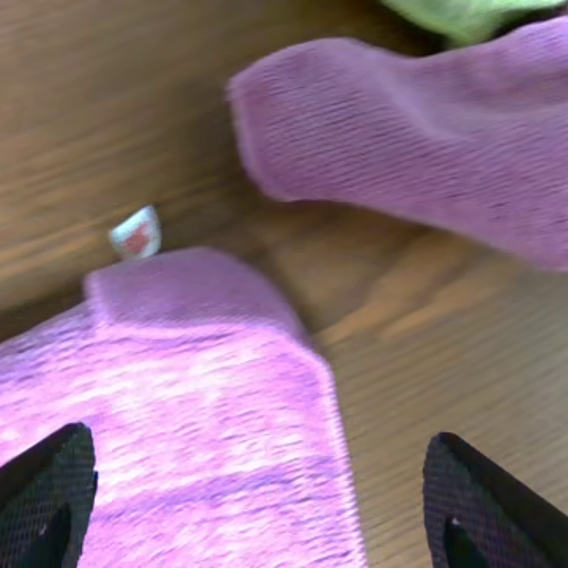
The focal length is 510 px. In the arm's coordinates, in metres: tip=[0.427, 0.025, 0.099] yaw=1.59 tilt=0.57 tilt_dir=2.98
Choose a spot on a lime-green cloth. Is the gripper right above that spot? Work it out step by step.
Lime-green cloth: at (464, 22)
Where the gripper would land: (228, 409)
Error right in the image ≈ 0.094 m
Error up in the image ≈ 0.158 m
Image right, in the arm's axes = (cos(yaw), sin(yaw)) = (cos(1.59), sin(1.59)) = (-0.019, 1.000)
Image up, in the arm's axes = (-sin(yaw), cos(yaw)) = (-1.000, -0.019)
Move = error right × image right + error up × image up = 0.094 × (-0.019, 1.000) + 0.158 × (-1.000, -0.019) = (-0.160, 0.091) m
New position = tip + move = (0.427, 0.025) + (-0.160, 0.091) = (0.267, 0.116) m
Distance to move = √((-0.160)² + 0.091²) = 0.184 m
Lined up (within 0.02 m)? 0.184 ≥ 0.02, so no
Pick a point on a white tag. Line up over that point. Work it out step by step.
White tag: at (134, 237)
Where the gripper would land: (228, 409)
Error right in the image ≈ -0.038 m
Error up in the image ≈ 0.066 m
Image right, in the arm's axes = (cos(yaw), sin(yaw)) = (cos(1.59), sin(1.59)) = (-0.019, 1.000)
Image up, in the arm's axes = (-sin(yaw), cos(yaw)) = (-1.000, -0.019)
Move = error right × image right + error up × image up = -0.038 × (-0.019, 1.000) + 0.066 × (-1.000, -0.019) = (-0.065, -0.039) m
New position = tip + move = (0.427, 0.025) + (-0.065, -0.039) = (0.362, -0.014) m
Distance to move = √((-0.065)² + (-0.039)²) = 0.076 m
Lined up before the move (within 0.02 m)? 0.076 ≥ 0.02, so no
